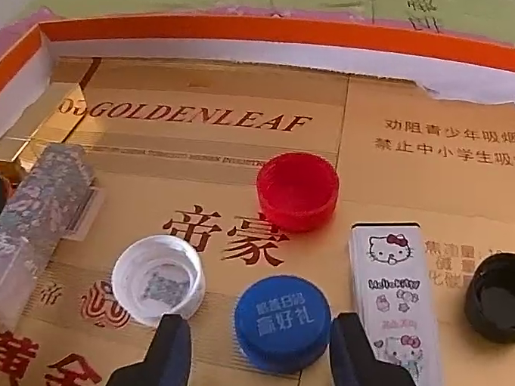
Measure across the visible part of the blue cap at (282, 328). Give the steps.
Actual span ≈ 3.0 cm
Edge pixels: (282, 276), (282, 373)
Apparent span = 373 − 276 = 97 px
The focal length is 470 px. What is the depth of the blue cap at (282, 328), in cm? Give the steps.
Distance from the camera = focal length × actual span ÷ apparent span = 470 × 3.0 ÷ 97 = 14.5 cm
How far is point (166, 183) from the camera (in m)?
0.19
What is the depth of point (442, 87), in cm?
22.2
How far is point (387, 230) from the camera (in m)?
0.15
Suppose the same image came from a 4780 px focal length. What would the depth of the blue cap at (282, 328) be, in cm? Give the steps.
Distance from the camera = focal length × actual span ÷ apparent span = 4780 × 3.0 ÷ 97 = 147.8 cm
